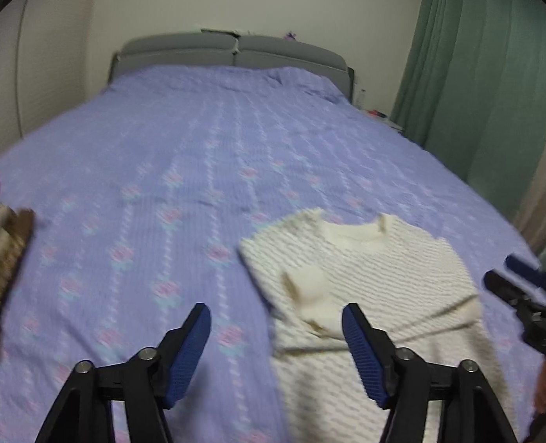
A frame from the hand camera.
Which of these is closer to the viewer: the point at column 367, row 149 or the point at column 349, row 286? The point at column 349, row 286.
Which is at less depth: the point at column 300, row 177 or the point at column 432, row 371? The point at column 432, row 371.
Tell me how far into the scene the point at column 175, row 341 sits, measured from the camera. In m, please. 0.076 m.
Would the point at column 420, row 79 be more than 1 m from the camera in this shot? Yes.
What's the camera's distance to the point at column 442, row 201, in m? 0.423 m.
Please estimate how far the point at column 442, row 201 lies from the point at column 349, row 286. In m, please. 0.377 m.
